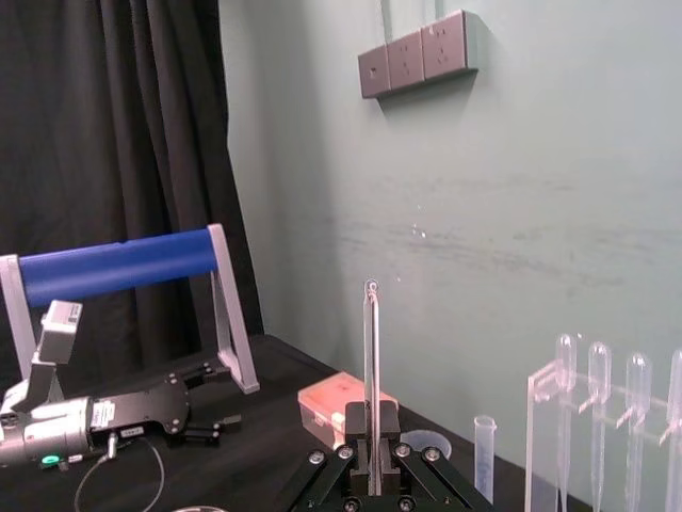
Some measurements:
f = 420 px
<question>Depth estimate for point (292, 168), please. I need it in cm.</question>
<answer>122.9 cm.</answer>
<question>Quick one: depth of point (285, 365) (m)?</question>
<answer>0.784 m.</answer>
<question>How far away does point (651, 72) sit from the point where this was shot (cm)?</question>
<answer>51.3 cm.</answer>
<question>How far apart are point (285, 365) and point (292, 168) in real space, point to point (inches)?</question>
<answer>25.5 in.</answer>
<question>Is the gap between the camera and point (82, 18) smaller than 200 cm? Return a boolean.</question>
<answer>True</answer>
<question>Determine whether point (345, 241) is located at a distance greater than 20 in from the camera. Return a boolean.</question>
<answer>True</answer>
